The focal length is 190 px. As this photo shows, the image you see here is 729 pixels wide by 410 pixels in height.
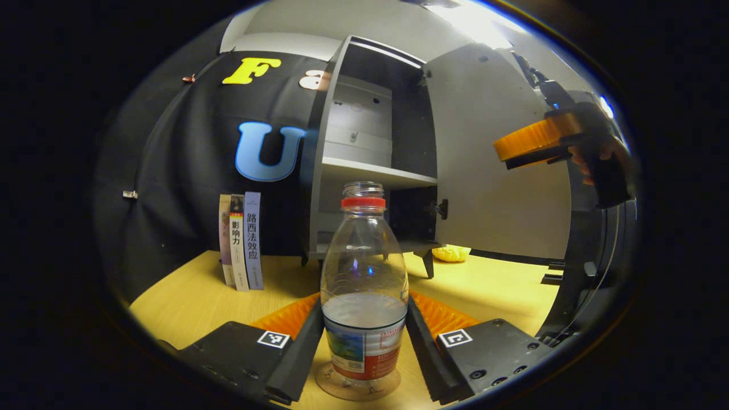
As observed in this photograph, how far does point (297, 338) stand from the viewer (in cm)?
6.8

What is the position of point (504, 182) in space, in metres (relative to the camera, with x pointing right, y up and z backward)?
(0.318, 0.063, -0.314)

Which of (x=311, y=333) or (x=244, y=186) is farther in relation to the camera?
(x=244, y=186)

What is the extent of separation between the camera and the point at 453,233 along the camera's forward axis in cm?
44.6

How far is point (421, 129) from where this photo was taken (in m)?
0.578

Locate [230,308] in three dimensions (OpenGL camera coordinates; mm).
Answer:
(-284, -248, -255)

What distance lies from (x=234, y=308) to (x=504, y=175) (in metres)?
0.685

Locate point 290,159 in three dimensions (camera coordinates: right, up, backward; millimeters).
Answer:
(-323, 243, -747)

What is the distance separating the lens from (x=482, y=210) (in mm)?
369

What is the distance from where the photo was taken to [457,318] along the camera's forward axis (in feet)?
0.261

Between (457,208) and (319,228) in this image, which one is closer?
(457,208)

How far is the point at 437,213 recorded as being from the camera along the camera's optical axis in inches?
19.86

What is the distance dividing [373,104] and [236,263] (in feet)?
2.863

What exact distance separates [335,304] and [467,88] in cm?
63.5

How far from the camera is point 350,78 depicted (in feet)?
2.223

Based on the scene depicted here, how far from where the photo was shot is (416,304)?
108mm

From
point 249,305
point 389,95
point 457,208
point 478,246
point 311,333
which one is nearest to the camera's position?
point 311,333

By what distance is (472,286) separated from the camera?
0.429 meters

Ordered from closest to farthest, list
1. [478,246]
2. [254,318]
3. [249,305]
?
[254,318]
[249,305]
[478,246]

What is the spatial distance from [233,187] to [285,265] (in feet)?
1.416

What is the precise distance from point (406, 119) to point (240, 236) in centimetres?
74.2

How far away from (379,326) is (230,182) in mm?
807

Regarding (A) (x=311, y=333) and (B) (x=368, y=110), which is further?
(B) (x=368, y=110)
